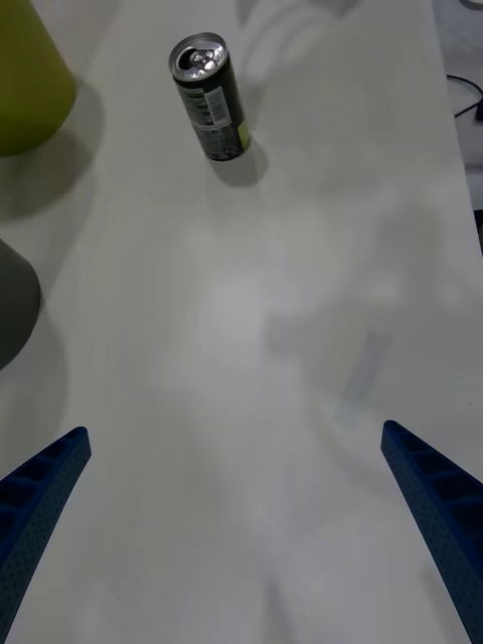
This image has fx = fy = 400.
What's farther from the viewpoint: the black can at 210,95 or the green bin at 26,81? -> green bin
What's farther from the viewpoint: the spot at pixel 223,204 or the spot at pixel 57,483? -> spot at pixel 223,204
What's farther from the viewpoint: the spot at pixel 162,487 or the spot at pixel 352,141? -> spot at pixel 352,141
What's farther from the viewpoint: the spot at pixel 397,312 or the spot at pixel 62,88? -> spot at pixel 62,88
